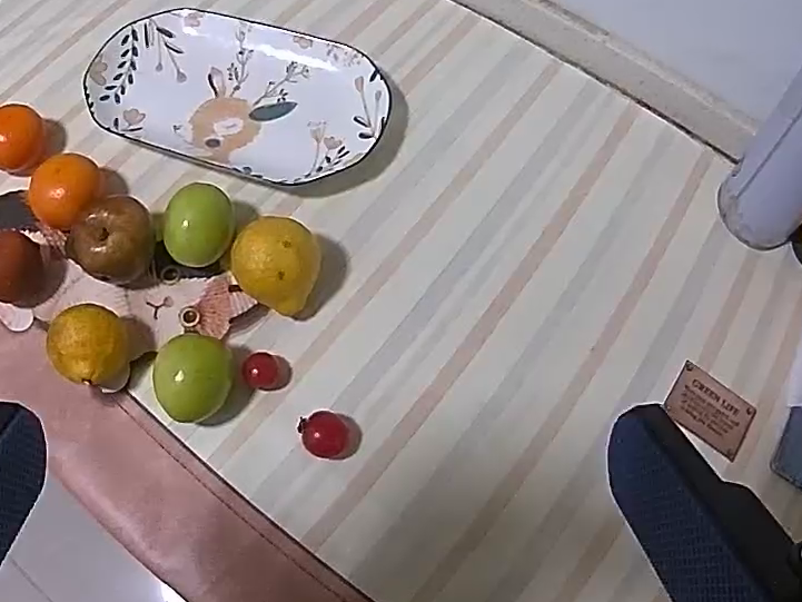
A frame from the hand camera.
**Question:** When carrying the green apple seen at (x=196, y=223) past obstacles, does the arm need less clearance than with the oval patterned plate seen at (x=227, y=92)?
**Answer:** yes

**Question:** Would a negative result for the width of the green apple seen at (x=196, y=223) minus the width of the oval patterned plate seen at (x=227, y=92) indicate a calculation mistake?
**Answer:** no

